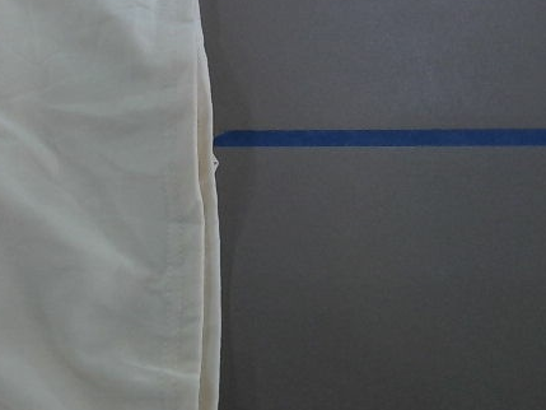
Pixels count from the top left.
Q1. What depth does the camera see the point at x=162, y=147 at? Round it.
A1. Measured from the camera, the point at x=162, y=147 is 12 inches away.

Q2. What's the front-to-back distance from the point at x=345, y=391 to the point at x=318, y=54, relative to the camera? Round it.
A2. Seen from the camera, the point at x=318, y=54 lies further off than the point at x=345, y=391 by about 2 inches.

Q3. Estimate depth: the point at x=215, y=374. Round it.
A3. The depth of the point at x=215, y=374 is 11 inches.

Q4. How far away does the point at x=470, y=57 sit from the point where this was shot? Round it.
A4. Looking through the camera, the point at x=470, y=57 is about 13 inches away.

